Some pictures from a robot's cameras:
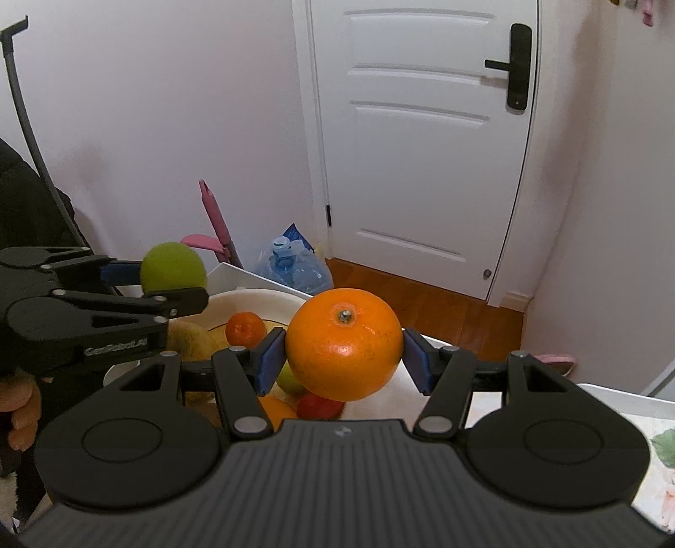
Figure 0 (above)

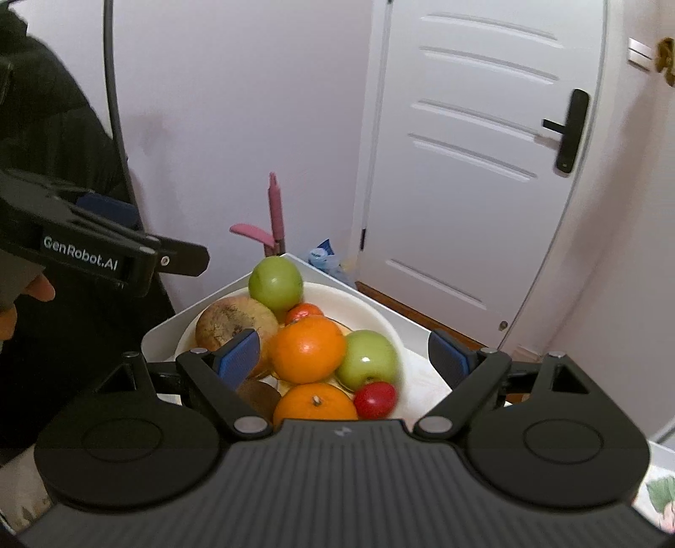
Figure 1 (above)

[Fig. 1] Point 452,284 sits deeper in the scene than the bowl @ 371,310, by 94.9 centimetres.
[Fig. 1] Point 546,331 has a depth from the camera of 105.2 centimetres.
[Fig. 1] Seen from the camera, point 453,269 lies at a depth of 122.2 centimetres.
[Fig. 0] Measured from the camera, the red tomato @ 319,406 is 20.3 centimetres away.
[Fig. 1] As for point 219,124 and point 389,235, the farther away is point 389,235.
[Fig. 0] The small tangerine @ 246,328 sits 27.0 centimetres from the camera.
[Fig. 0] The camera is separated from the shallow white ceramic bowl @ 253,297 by 30.8 centimetres.
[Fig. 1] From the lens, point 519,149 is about 86.4 centimetres away.
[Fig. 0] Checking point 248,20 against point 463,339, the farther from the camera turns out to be point 463,339.
